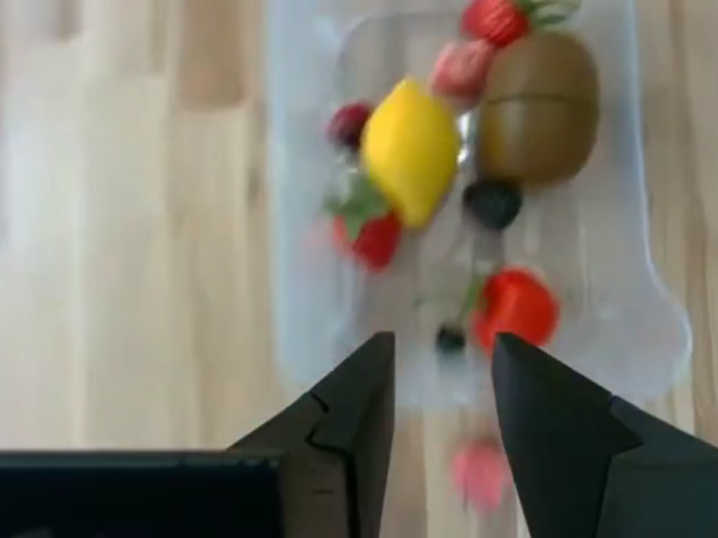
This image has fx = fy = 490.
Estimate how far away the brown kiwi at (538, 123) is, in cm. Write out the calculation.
Actual size: about 6.1 cm
Opposite edges: (533, 184), (547, 32)
Size in pixels = sqrt((547 - 533)^2 + (184 - 32)^2) = 153 px
Depth = focal length * actual size / size in pixels = 490 * 6.1 / 153 = 19.5 cm
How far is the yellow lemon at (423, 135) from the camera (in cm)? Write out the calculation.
Actual size: about 4.8 cm
Opposite edges: (381, 192), (447, 105)
Size in pixels = sqrt((447 - 381)^2 + (192 - 105)^2) = 109 px
Depth = focal length * actual size / size in pixels = 490 * 4.8 / 109 = 21.6 cm
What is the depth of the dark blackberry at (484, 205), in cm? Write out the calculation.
Actual size: about 2.7 cm
Opposite edges: (464, 205), (521, 205)
Size in pixels = 521 - 464 = 57 px
Depth = focal length * actual size / size in pixels = 490 * 2.7 / 57 = 23.2 cm
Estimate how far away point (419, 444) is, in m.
0.238
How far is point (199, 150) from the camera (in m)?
0.249
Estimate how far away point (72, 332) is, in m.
0.251
